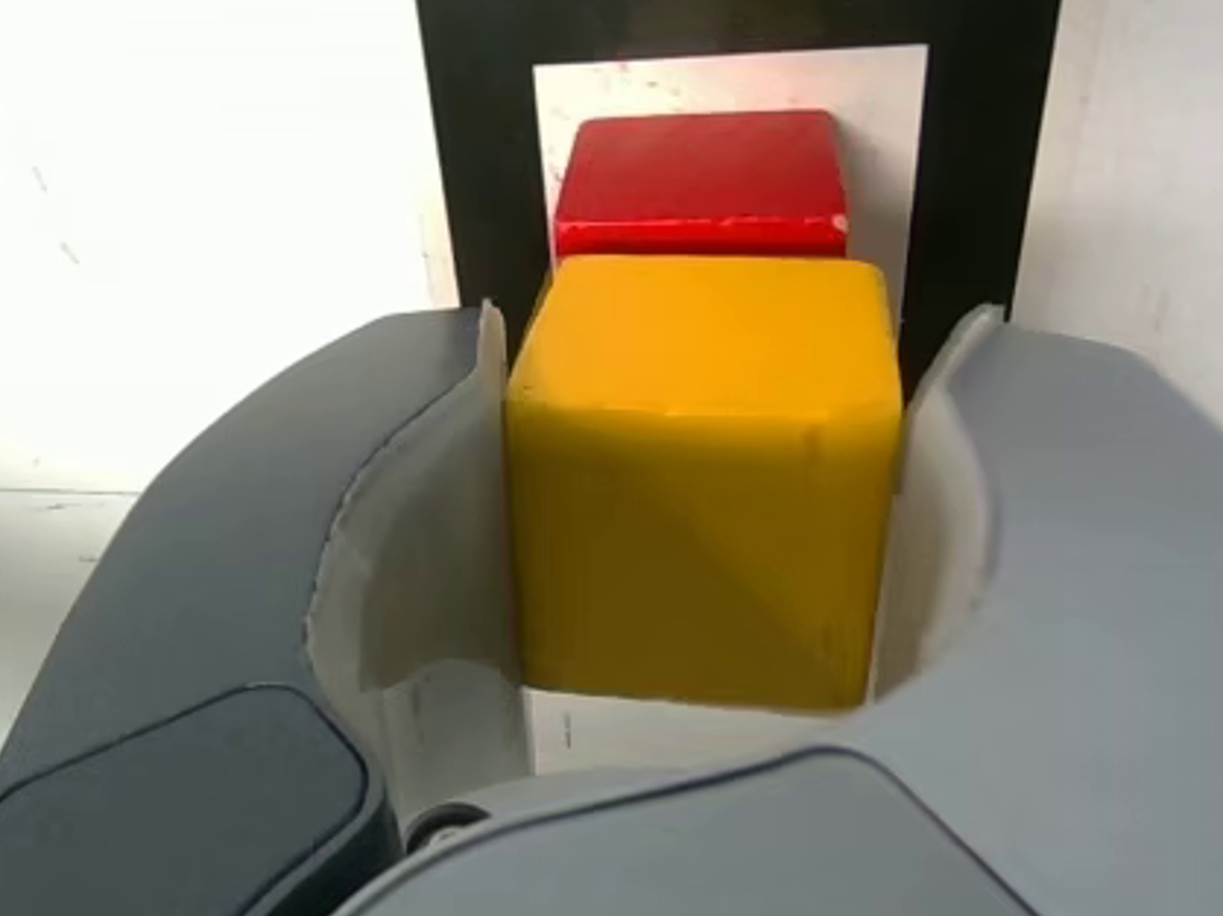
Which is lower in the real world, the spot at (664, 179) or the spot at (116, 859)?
spot at (664, 179)
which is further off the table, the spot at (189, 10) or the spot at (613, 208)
spot at (613, 208)
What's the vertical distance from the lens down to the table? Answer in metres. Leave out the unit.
0.183
